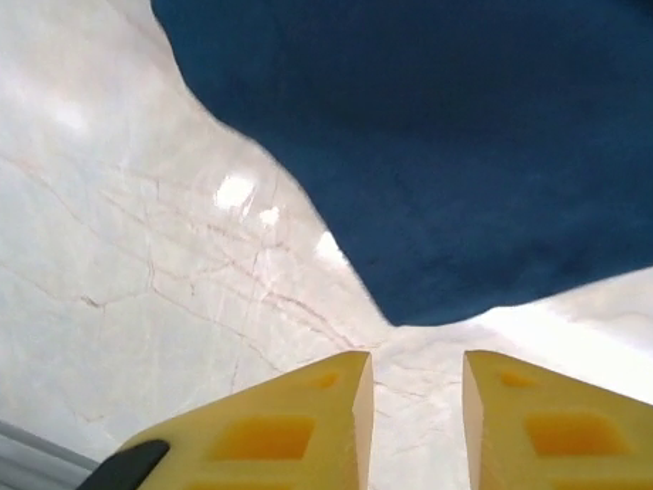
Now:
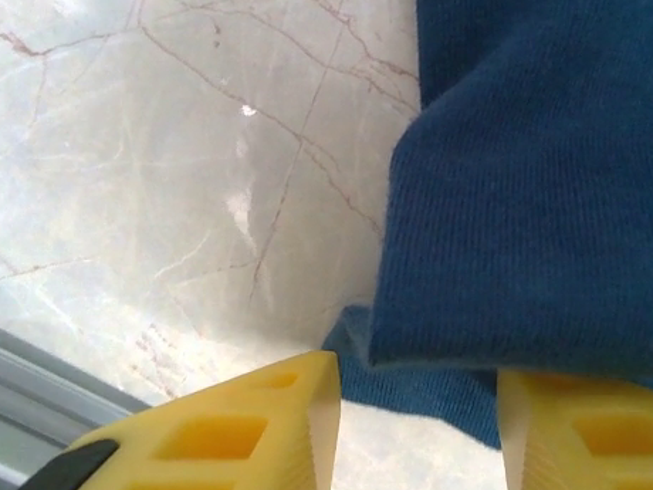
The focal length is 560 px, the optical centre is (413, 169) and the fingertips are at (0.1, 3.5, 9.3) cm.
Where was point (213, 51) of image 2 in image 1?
[191, 297]
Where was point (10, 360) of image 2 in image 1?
[77, 470]
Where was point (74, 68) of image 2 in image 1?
[119, 310]
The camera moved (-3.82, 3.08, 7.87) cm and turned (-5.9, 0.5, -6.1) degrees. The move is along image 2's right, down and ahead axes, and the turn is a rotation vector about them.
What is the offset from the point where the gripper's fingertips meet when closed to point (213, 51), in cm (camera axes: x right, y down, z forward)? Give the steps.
In image 1: (191, 297)
Lens distortion: small
Without the rotation = (191, 297) rotated by (5.9, -0.5, 6.1) degrees = (180, 214)
Disparity in y = 214 - 51 = 163 px
Pixels from centre = 214 - 169 = 45 px
Depth = (focal length × move down - pixels from centre × move ahead) / disparity = (560 × 3.08 - 45 × 7.87) / 163 = (1724.8 - 354.15) / 163 = 1370.65 / 163 = 8.4 cm
Right of the camera = (x - centre x) × depth / focal length = (213 - 413) × 8.4 / 560 = -3.0 cm
Down from the camera = (y - centre y) × depth / focal length = (51 - 169) × 8.4 / 560 = -1.8 cm
Offset = (right, down, depth) - fingertips = (-3.0, -1.8, 8.4) - (0.1, 3.5, 9.3) = (-3.1, -5.3, -0.9) cm
If I closed now, would that point be between the fingertips? no
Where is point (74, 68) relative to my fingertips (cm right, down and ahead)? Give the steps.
In image 1: (119, 310)
Lens distortion: small
Without the rotation = (119, 310) rotated by (5.9, -0.5, 6.1) degrees = (108, 219)
Disparity in y = 219 - 68 = 151 px
Pixels from centre = 219 - 169 = 50 px
Depth = (focal length × move down - pixels from centre × move ahead) / disparity = (560 × 3.08 - 50 × 7.87) / 151 = (1724.8 - 393.5) / 151 = 1331.3 / 151 = 8.8 cm
Right of the camera = (x - centre x) × depth / focal length = (74 - 413) × 8.8 / 560 = -5.3 cm
Down from the camera = (y - centre y) × depth / focal length = (68 - 169) × 8.8 / 560 = -1.6 cm
Offset = (right, down, depth) - fingertips = (-5.3, -1.6, 8.8) - (0.1, 3.5, 9.3) = (-5.4, -5.1, -0.5) cm
If I closed now, would that point be between the fingertips? no
